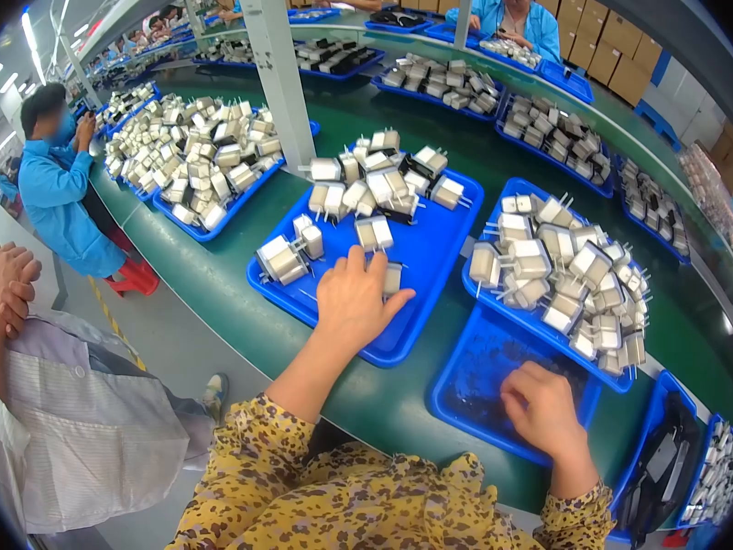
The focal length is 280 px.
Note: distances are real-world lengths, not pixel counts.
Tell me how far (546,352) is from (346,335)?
292 millimetres

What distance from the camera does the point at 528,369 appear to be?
26.4 centimetres

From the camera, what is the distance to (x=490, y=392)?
1.051 feet

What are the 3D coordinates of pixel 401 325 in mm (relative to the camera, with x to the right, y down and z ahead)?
(46, 66, 364)

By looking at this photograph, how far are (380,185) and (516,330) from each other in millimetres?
281

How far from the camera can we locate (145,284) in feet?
3.719

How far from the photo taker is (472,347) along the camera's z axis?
0.349 meters

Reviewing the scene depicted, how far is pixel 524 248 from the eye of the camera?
0.979 feet

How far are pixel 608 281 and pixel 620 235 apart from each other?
1.526 ft

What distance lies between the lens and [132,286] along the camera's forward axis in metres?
1.117

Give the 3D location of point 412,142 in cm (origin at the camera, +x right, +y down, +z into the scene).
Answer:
(12.4, -36.0, 70.2)

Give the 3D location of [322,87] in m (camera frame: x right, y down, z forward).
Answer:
(-0.135, -0.567, 0.711)

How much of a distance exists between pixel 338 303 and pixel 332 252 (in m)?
0.120

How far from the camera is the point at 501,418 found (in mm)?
305

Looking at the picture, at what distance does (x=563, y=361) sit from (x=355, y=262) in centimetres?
33.8

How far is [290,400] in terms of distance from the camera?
0.279m

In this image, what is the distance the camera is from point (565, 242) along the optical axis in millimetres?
302
